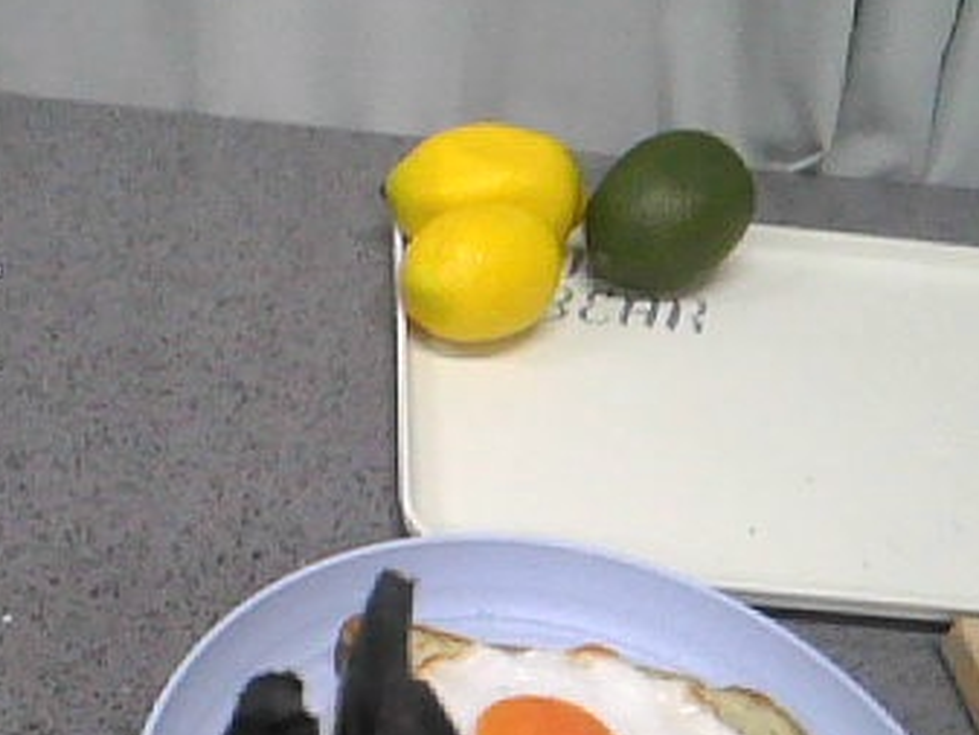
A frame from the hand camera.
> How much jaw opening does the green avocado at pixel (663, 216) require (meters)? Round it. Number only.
0.08
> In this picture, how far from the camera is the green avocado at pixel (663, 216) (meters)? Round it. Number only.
0.61
